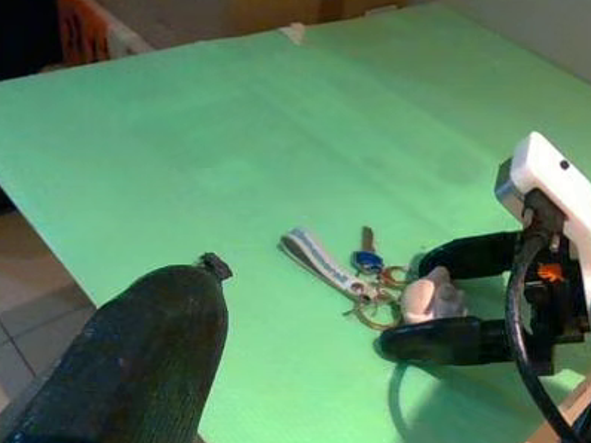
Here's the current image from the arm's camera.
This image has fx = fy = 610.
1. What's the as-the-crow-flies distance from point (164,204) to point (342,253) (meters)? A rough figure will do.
0.12 m
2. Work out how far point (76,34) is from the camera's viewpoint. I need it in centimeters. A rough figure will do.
93 cm
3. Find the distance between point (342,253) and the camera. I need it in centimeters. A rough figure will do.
40 cm
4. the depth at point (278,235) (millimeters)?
404 mm
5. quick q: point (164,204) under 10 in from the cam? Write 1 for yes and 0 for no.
0
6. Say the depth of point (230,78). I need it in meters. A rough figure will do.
0.56 m
